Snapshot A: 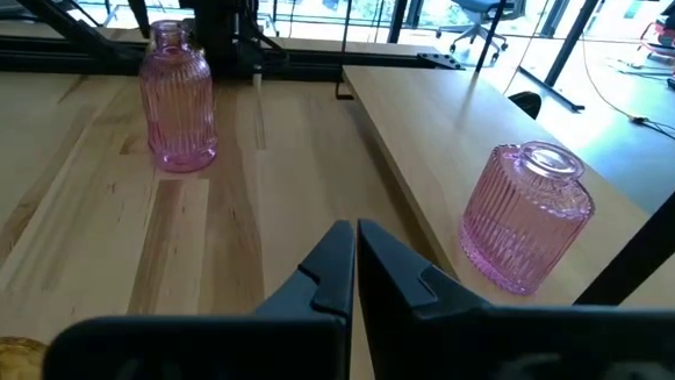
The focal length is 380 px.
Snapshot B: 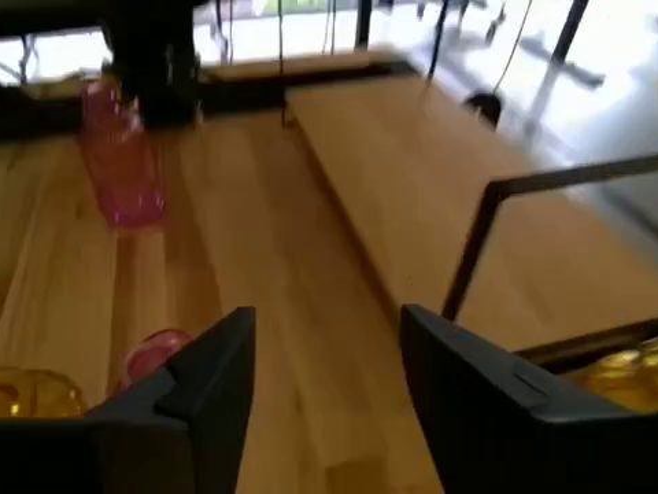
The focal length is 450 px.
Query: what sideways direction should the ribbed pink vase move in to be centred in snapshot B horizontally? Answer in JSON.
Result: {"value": "right"}
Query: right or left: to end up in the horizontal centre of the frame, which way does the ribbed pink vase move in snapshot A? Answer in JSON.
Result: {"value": "right"}
